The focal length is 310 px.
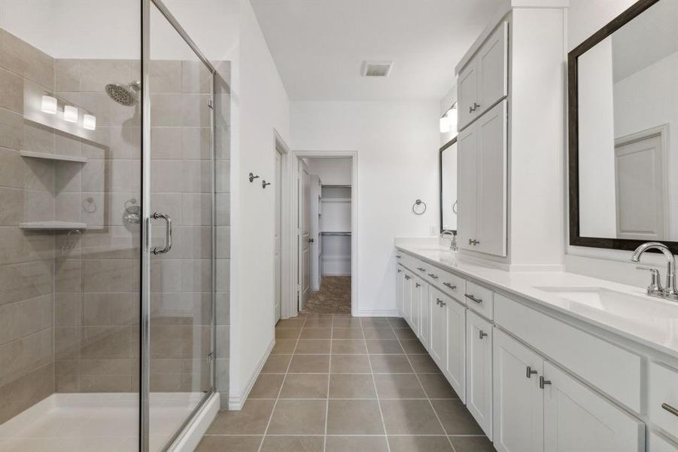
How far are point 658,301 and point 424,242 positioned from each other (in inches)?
107

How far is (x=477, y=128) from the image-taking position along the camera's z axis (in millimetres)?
2258

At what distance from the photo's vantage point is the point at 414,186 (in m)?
3.94

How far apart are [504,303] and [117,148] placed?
1.80m

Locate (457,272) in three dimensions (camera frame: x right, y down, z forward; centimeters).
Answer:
(72, 28, 192)

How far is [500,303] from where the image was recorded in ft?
4.69

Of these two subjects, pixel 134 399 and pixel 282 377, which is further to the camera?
pixel 282 377

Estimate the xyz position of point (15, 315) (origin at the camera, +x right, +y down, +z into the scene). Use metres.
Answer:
(-1.08, 0.30, 1.04)

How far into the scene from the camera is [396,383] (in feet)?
7.52

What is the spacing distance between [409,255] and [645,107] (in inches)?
84.7

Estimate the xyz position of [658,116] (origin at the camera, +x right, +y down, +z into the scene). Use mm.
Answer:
(1305, -448, 1282)

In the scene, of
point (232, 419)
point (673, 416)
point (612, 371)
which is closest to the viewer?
point (673, 416)

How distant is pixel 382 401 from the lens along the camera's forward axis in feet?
6.80

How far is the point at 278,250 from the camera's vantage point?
3705 mm

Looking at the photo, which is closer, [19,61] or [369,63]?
[19,61]

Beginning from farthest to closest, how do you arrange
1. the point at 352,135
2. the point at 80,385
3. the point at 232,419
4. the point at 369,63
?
1. the point at 352,135
2. the point at 369,63
3. the point at 232,419
4. the point at 80,385

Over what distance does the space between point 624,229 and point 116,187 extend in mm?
2263

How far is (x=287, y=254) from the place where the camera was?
12.6ft

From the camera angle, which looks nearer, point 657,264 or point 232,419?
point 657,264

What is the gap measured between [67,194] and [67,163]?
0.38ft

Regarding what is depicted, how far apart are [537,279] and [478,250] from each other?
1.91ft

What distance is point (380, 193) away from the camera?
394cm

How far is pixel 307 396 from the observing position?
213 centimetres
